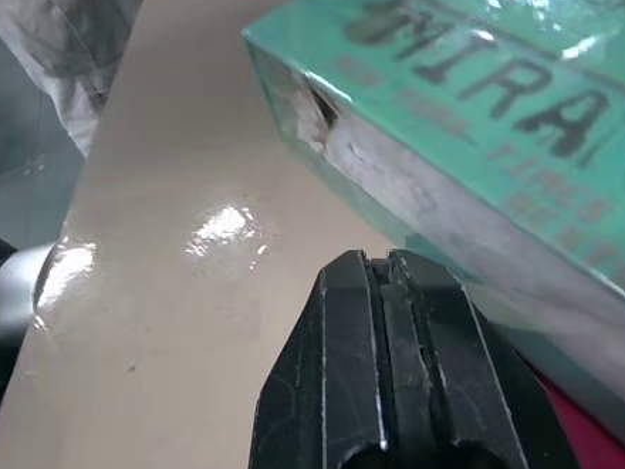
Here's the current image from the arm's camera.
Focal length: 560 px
Question: What's the depth to the point at (274,57)? Round it.
Answer: 12 cm or so.

Question: How far away from the viewer does the point at (595,378) sit? Round it.
Answer: It's about 8 cm away.

Question: please estimate depth for the point at (4,408)
Round it.
Answer: 13 cm or so.

Question: what is distance between the point at (4,408) and the point at (577,353)
Round it.
Answer: Looks like 12 cm.

Question: Q: distance between the point at (44,458) and the point at (595,378)? Round it.
Answer: It's about 11 cm.

Question: Nearer to camera: the point at (577,353), or the point at (44,458)?
Answer: I'd say the point at (577,353).

